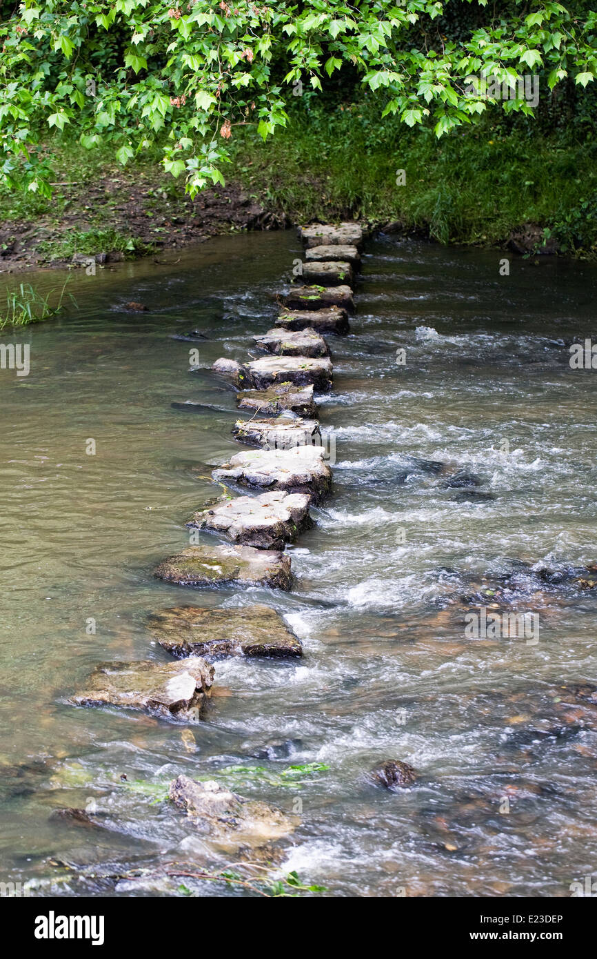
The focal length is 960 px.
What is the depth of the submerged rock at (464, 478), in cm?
595.7
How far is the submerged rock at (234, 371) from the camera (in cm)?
803.1
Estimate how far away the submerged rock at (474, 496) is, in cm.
571.1
